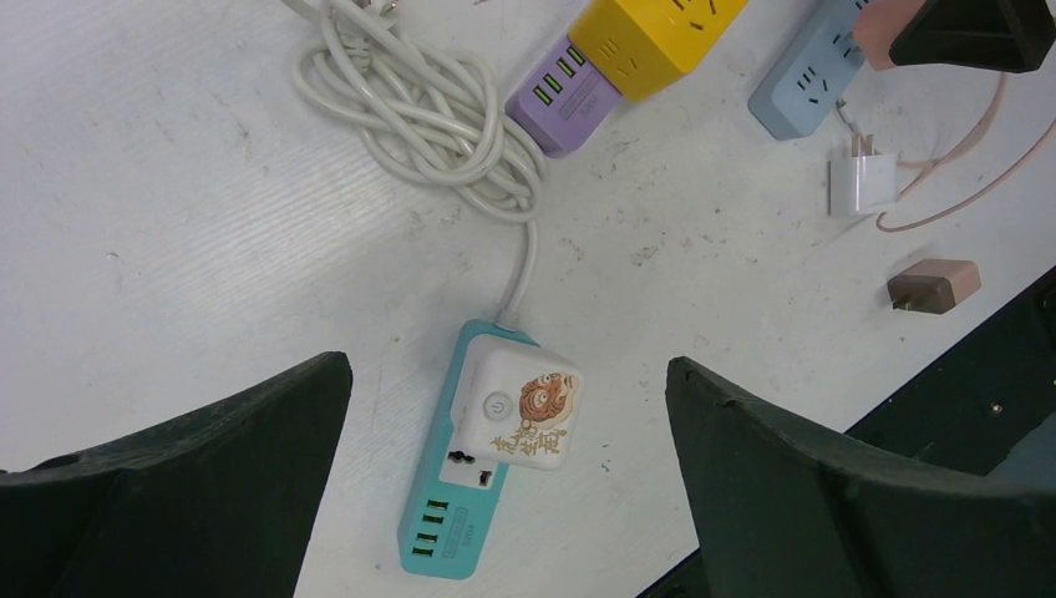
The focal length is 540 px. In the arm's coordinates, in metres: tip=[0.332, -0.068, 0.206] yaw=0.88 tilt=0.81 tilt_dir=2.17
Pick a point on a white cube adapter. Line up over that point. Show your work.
White cube adapter: pixel (517, 405)
Going straight down, the gripper lands at: (433, 297)
Error right in the picture ≈ 0.032 m
Error up in the picture ≈ -0.045 m
Picture right, in the arm's axes = (cos(yaw), sin(yaw)) = (cos(0.88), sin(0.88)) = (0.637, 0.771)
Picture up, in the arm's axes = (-sin(yaw), cos(yaw)) = (-0.771, 0.637)
Move = error right × picture right + error up × picture up = 0.032 × (0.637, 0.771) + (-0.045) × (-0.771, 0.637) = (0.055, -0.004) m
New position = tip + move = (0.332, -0.068) + (0.055, -0.004) = (0.387, -0.072) m
Distance to move = √(0.055² + (-0.004)²) = 0.055 m
Lined up before the move (within 0.02 m)? 0.055 ≥ 0.02, so no
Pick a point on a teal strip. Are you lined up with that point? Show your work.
Teal strip: pixel (455, 523)
Going straight down, the gripper lands at: (433, 297)
Error right in the picture ≈ 0.009 m
Error up in the picture ≈ -0.138 m
Picture right, in the arm's axes = (cos(yaw), sin(yaw)) = (cos(0.88), sin(0.88)) = (0.637, 0.771)
Picture up, in the arm's axes = (-sin(yaw), cos(yaw)) = (-0.771, 0.637)
Move = error right × picture right + error up × picture up = 0.009 × (0.637, 0.771) + (-0.138) × (-0.771, 0.637) = (0.112, -0.081) m
New position = tip + move = (0.332, -0.068) + (0.112, -0.081) = (0.444, -0.149) m
Distance to move = √(0.112² + (-0.081)²) = 0.138 m
Lined up (within 0.02 m)? 0.138 ≥ 0.02, so no
